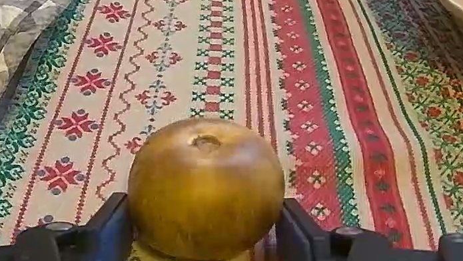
Question: In this photo, which way must the patterned cloth at <283, 16> travel vertically to reach the brown fruit at <205, 190>: up or down?
[A] up [B] down
Answer: [B] down

Question: Horizontal direction for moving the patterned cloth at <283, 16> to the brown fruit at <205, 190>? (left/right)
[A] left [B] right
Answer: [A] left

Question: compared to the brown fruit at <205, 190>, is the patterned cloth at <283, 16> farther from or closer to the camera?
[A] closer [B] farther
Answer: [B] farther

Question: At a 10 centimeters opening, is the brown fruit at <205, 190> narrow enough for the gripper fingers?
[A] Yes [B] No
Answer: [A] Yes

